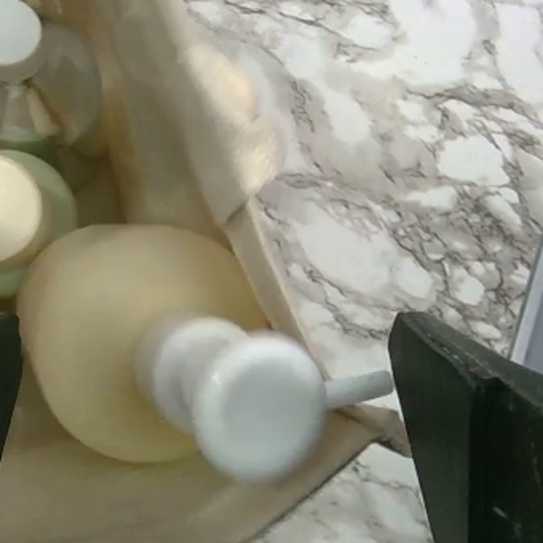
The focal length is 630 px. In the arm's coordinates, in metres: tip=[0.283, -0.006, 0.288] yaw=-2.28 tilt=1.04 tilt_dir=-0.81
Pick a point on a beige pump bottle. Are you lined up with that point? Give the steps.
Beige pump bottle: pixel (157, 361)
Where the gripper would land, going straight down: (207, 321)
Error right in the picture: about -0.011 m
Error up in the picture: about -0.009 m
Picture right, in the arm's axes = (cos(yaw), sin(yaw)) = (cos(-2.28), sin(-2.28)) = (-0.651, -0.759)
Picture up, in the arm's axes = (-sin(yaw), cos(yaw)) = (0.759, -0.651)
Move = error right * picture right + error up * picture up = -0.011 * (-0.651, -0.759) + (-0.009) * (0.759, -0.651) = (0.000, 0.014) m
Goal = tip + move = (0.283, -0.006) + (0.000, 0.014) = (0.283, 0.008) m
Distance to move = sqrt(0.000^2 + 0.014^2) = 0.014 m
Lined up (within 0.02 m)? 0.014 < 0.02, so yes
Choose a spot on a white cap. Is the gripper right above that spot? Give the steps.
White cap: pixel (3, 26)
Where the gripper would land, going straight down: (207, 321)
Error right in the picture: about -0.070 m
Error up in the picture: about 0.124 m
Picture right, in the arm's axes = (cos(yaw), sin(yaw)) = (cos(-2.28), sin(-2.28)) = (-0.651, -0.759)
Picture up, in the arm's axes = (-sin(yaw), cos(yaw)) = (0.759, -0.651)
Move = error right * picture right + error up * picture up = -0.070 * (-0.651, -0.759) + 0.124 * (0.759, -0.651) = (0.140, -0.028) m
Goal = tip + move = (0.283, -0.006) + (0.140, -0.028) = (0.423, -0.034) m
Distance to move = sqrt(0.140^2 + (-0.028)^2) = 0.143 m
Lined up (within 0.02 m)? 0.143 >= 0.02, so no
